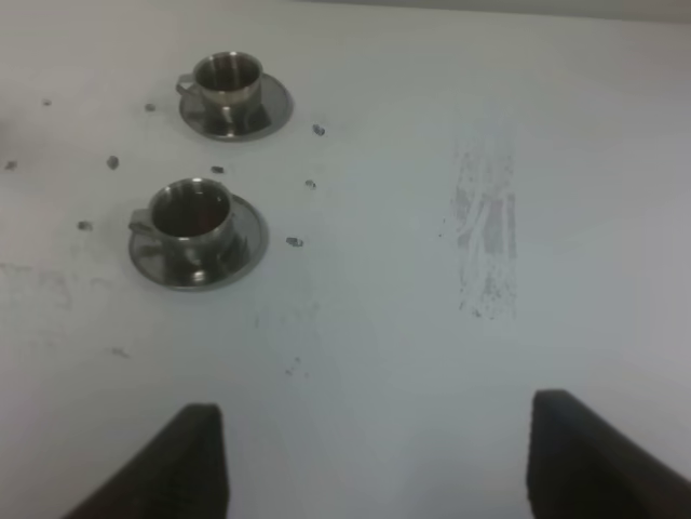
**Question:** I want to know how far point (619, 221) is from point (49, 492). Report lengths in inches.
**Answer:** It's about 17 in.

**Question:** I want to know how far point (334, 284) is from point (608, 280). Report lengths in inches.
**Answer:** It's about 7 in.

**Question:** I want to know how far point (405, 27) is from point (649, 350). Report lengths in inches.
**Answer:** It's about 16 in.

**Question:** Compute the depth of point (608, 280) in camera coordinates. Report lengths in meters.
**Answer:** It's roughly 0.45 m from the lens.

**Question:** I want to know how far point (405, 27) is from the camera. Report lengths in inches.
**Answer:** About 26 in from the camera.

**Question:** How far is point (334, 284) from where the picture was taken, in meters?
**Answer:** Close to 0.45 m.

